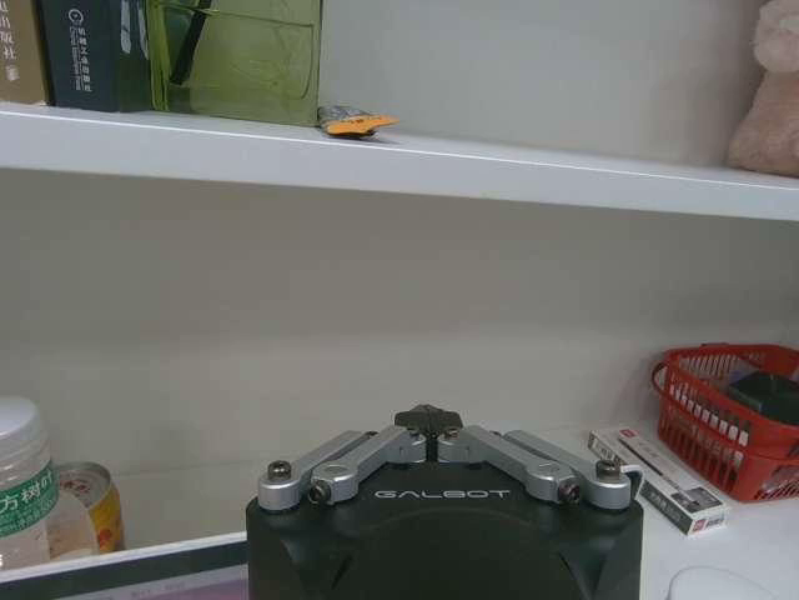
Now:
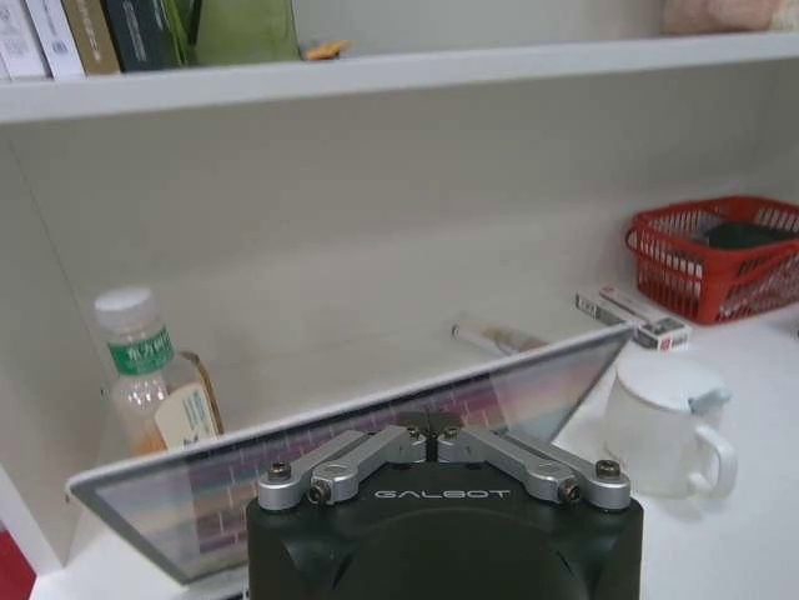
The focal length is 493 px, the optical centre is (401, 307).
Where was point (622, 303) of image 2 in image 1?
[645, 455]
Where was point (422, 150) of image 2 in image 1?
[443, 248]
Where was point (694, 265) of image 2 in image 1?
[738, 431]
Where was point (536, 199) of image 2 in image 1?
[561, 320]
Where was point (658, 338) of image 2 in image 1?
[692, 516]
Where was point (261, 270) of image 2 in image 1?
[224, 359]
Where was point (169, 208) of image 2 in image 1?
[120, 269]
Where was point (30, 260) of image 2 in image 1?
out of view
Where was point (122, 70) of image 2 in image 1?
[51, 102]
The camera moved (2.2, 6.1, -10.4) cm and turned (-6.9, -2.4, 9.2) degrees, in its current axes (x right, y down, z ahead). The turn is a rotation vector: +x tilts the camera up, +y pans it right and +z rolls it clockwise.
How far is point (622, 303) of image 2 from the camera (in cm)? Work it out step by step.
Match in image 1: (645, 455)
Lens distortion: small
Without the rotation = (645, 455) rotated by (6.9, 2.4, -9.2) degrees = (681, 353)
Parallax in x = 681 − 622 = 59 px
Pixels from centre = 681 − 401 = 280 px
Depth = (focal length × move right − pixels from centre × move ahead) ÷ parallax = (493 × 2.2 − 280 × (-10.4)) ÷ 59 = (1084.6 − (-2912)) ÷ 59 = 3996.6 ÷ 59 = 67.7 cm
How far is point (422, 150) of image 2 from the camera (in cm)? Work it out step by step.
Match in image 1: (443, 248)
Lens distortion: small
Without the rotation = (443, 248) rotated by (6.9, 2.4, -9.2) degrees = (450, 179)
Parallax in y = 179 − 150 = 29 px
Pixels from centre = 179 − 307 = -128 px
Depth = (focal length × move down − pixels from centre × move ahead) ÷ parallax = (493 × 6.1 − (-128) × (-10.4)) ÷ 29 = (3007.3 − 1331.2) ÷ 29 = 1676.1 ÷ 29 = 57.8 cm
